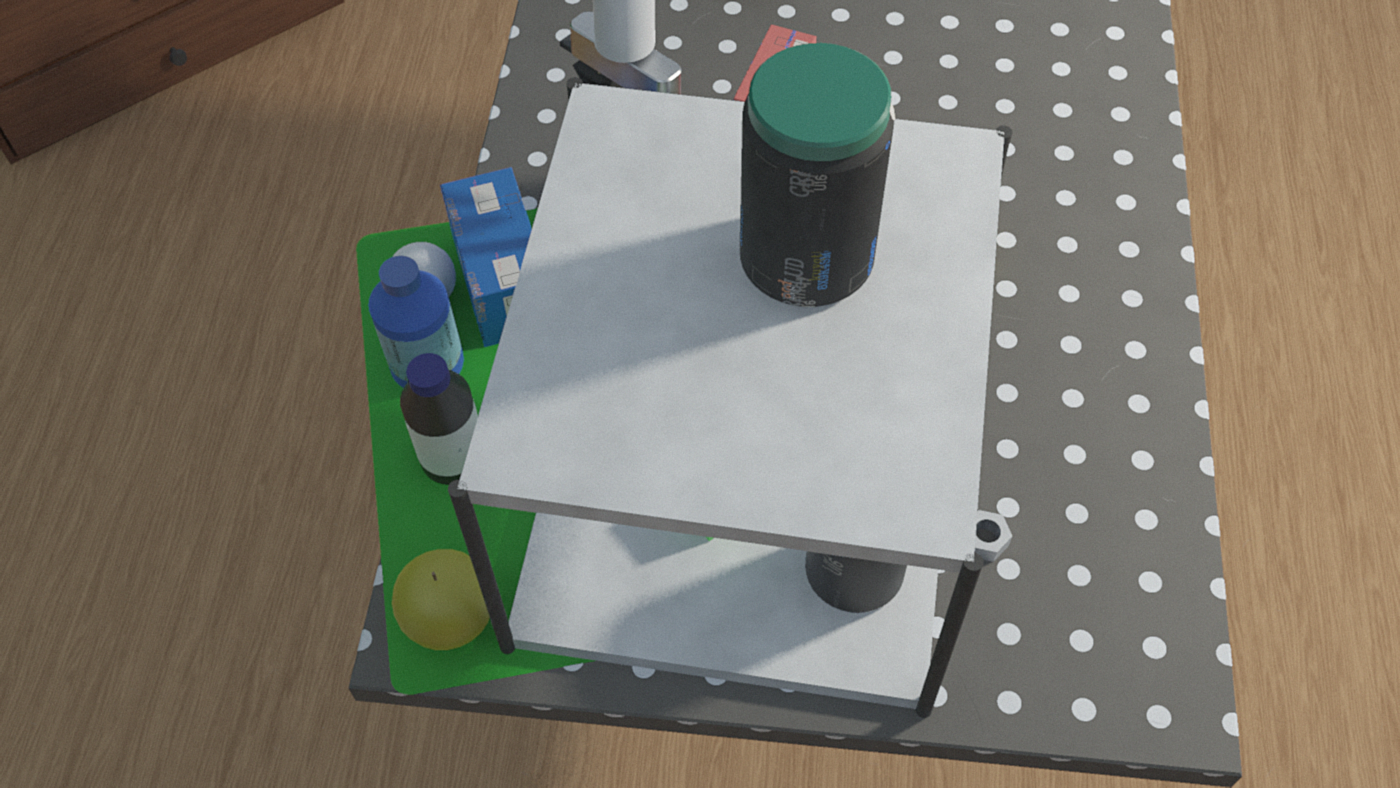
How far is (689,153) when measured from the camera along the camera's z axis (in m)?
1.010

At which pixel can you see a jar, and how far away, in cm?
(813,172), 82.3 cm

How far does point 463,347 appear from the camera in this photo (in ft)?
4.001

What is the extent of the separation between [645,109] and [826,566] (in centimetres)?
34.7

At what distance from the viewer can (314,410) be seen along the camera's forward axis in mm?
2074

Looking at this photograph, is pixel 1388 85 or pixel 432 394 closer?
pixel 432 394

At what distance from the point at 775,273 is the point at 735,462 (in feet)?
0.407

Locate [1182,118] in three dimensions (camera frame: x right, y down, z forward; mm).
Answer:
(778, -444, 2353)

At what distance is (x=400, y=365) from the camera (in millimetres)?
1165

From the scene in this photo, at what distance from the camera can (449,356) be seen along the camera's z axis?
1175 mm

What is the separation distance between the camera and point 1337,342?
2116mm

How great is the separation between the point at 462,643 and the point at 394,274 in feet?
0.927

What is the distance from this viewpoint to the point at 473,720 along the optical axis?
1.826m

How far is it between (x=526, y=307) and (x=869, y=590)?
0.316 meters

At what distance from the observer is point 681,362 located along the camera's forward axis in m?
0.917

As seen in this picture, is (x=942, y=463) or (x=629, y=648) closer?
(x=942, y=463)

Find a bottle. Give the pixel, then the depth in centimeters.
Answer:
(438, 416), 107.2 centimeters

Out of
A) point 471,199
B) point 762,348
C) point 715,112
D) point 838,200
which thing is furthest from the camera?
point 471,199

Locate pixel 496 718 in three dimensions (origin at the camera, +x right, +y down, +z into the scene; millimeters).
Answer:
(-255, 407, 1827)
